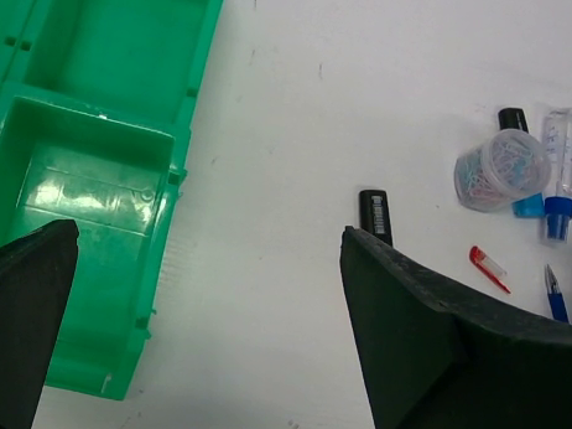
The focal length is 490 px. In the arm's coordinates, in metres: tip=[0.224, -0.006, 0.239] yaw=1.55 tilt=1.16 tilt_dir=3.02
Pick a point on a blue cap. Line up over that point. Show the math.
Blue cap: pixel (560, 207)
Where the gripper would land: (160, 273)
Offset right in the picture ≈ 0.360 m
Offset up in the picture ≈ 0.070 m
Picture right, in the arm's axes = (cos(yaw), sin(yaw)) = (cos(1.55), sin(1.55)) = (0.021, 1.000)
Picture up, in the arm's axes = (-sin(yaw), cos(yaw)) = (-1.000, 0.021)
Move = offset right × picture right + offset up × picture up = 0.360 × (0.021, 1.000) + 0.070 × (-1.000, 0.021) = (-0.062, 0.361) m
Target = tip + move = (0.224, -0.006) + (-0.062, 0.361) = (0.162, 0.355) m
Distance to move = √((-0.062)² + 0.361²) = 0.366 m
Lined up before the move (within 0.02 m)? 0.366 ≥ 0.02, so no
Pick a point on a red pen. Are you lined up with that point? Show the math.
Red pen: pixel (479, 259)
Where the gripper would land: (160, 273)
Offset right in the picture ≈ 0.284 m
Offset up in the picture ≈ 0.024 m
Picture right, in the arm's axes = (cos(yaw), sin(yaw)) = (cos(1.55), sin(1.55)) = (0.021, 1.000)
Picture up, in the arm's axes = (-sin(yaw), cos(yaw)) = (-1.000, 0.021)
Move = offset right × picture right + offset up × picture up = 0.284 × (0.021, 1.000) + 0.024 × (-1.000, 0.021) = (-0.018, 0.285) m
Target = tip + move = (0.224, -0.006) + (-0.018, 0.285) = (0.206, 0.279) m
Distance to move = √((-0.018)² + 0.285²) = 0.286 m
Lined up (within 0.02 m)? 0.286 ≥ 0.02, so no
